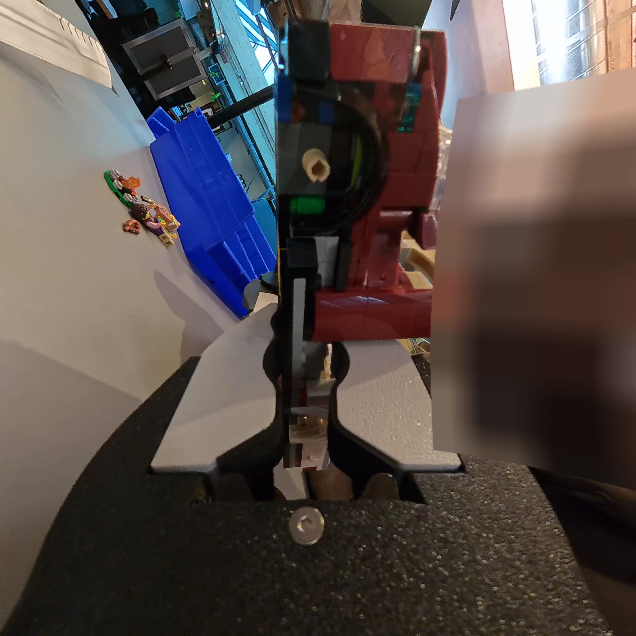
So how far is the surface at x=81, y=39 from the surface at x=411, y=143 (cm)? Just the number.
29.2

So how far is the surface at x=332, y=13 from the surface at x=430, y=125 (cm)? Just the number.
577.1

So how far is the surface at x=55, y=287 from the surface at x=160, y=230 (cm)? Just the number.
18.5

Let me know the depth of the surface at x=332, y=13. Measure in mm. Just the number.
4136

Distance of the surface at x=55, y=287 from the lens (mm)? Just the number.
128

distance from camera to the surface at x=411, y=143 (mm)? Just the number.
76

